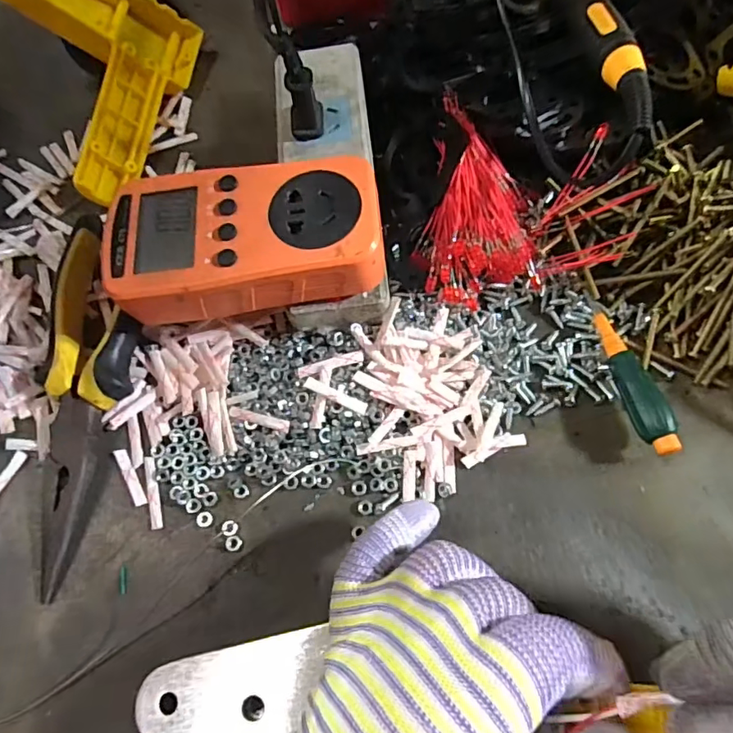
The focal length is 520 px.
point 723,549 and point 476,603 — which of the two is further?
point 723,549

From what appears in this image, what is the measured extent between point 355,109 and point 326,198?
0.314ft

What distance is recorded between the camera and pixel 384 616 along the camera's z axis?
0.17m

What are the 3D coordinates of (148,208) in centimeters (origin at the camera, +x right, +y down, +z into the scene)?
(-10.3, -7.5, 24.5)

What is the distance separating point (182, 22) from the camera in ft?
1.13

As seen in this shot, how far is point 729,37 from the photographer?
0.32m

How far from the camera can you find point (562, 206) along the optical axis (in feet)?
0.93

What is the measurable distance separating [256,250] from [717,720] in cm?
22.6

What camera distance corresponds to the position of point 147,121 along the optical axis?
32.5cm

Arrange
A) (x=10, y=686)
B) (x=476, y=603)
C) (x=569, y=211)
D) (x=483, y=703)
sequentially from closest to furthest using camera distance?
(x=483, y=703), (x=476, y=603), (x=10, y=686), (x=569, y=211)

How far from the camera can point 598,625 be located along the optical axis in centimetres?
22.9

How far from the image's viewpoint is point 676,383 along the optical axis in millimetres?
270

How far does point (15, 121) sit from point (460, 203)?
11.75 inches

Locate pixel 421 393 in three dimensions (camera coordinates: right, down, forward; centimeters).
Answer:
(2.7, 1.4, 25.6)

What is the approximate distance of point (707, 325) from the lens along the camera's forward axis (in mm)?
273

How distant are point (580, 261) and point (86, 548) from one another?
0.946ft

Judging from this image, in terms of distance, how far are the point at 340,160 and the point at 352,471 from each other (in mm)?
148

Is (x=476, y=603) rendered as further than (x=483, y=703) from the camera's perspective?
Yes

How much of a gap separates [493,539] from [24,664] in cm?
21.7

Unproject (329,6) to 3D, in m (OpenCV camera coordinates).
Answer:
(-0.026, -0.252, 0.362)

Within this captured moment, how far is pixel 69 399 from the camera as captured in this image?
0.26 metres

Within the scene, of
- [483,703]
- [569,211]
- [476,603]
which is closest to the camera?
[483,703]
